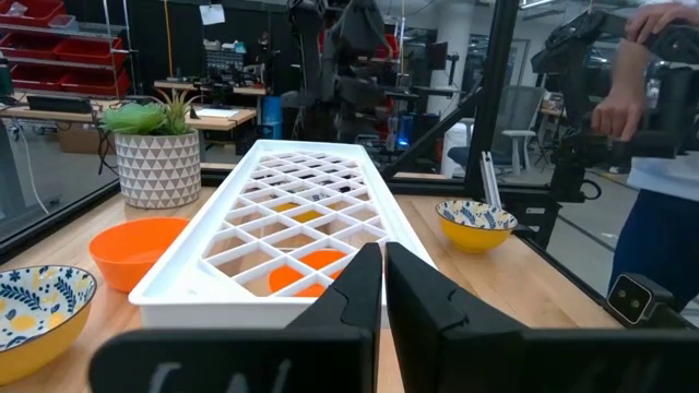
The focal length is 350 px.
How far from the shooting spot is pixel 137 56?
4635mm

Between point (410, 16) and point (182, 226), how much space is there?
15.285 ft

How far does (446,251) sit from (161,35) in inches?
210.95

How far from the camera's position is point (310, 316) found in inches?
2.50

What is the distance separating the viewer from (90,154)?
11.751ft

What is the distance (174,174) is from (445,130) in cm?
53.7

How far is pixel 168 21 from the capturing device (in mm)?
4592

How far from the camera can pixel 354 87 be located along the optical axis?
0.52 meters

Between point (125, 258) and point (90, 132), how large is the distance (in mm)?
3962

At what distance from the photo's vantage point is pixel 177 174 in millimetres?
610

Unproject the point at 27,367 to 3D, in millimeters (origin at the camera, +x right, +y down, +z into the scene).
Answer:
(-248, 128, 268)

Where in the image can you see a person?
(623, 107)

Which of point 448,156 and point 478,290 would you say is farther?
point 448,156

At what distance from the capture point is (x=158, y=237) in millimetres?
455

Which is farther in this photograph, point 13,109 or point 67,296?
point 13,109

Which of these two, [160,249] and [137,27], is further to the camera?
[137,27]

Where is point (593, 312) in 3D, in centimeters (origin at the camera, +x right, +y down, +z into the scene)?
(28.8, 13.5, 41.9)

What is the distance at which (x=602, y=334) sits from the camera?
35mm
